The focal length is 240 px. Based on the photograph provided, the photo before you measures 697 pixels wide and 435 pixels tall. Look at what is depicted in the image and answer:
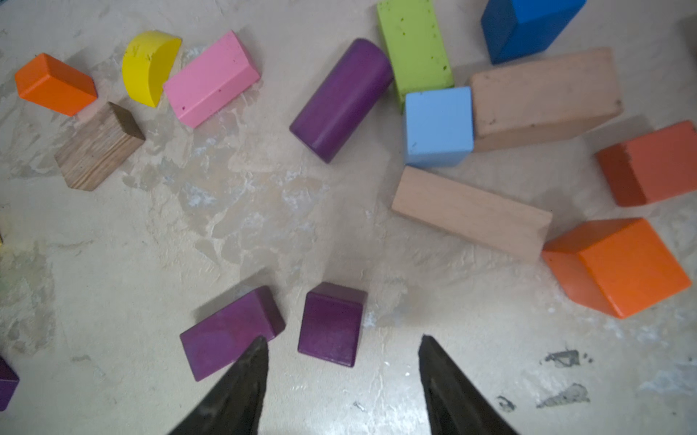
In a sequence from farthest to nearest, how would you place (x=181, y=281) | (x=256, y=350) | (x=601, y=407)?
1. (x=181, y=281)
2. (x=601, y=407)
3. (x=256, y=350)

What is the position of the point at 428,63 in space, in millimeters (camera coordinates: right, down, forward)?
(47, -79, 136)

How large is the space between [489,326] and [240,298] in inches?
5.99

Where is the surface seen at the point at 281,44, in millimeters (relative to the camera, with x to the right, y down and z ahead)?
(-44, -112, 171)

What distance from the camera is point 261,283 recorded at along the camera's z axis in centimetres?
16.1

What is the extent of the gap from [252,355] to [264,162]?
11.7 centimetres

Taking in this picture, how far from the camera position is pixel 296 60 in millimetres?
168

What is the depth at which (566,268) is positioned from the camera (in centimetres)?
11.7

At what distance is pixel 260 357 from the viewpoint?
87 mm

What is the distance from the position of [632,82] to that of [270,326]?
0.24 m

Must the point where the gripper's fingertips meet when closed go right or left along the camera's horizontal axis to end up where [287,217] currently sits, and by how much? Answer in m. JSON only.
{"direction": "left", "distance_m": 0.038}

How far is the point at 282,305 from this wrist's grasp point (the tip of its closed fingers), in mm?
74

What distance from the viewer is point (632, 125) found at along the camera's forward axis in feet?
0.43

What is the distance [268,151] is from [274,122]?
19 millimetres

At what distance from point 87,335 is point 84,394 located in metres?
0.04

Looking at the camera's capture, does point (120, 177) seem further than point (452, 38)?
Yes

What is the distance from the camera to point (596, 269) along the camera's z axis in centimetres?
10.3

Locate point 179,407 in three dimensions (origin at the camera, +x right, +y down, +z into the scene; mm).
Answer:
(-111, 121, 164)

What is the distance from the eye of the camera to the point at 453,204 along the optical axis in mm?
129

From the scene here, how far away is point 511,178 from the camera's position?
13.8cm

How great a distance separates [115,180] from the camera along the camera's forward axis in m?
0.19

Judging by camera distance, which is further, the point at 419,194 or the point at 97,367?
the point at 97,367

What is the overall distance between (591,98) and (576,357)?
12.0 centimetres

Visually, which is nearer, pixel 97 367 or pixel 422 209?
pixel 422 209

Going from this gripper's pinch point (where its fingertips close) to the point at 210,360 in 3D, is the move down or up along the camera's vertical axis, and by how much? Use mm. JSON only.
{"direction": "down", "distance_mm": 30}

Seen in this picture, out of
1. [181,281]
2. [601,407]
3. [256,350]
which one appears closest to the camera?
[256,350]

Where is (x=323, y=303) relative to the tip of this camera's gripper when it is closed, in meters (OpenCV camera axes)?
(-0.011, -0.009, 0.029)
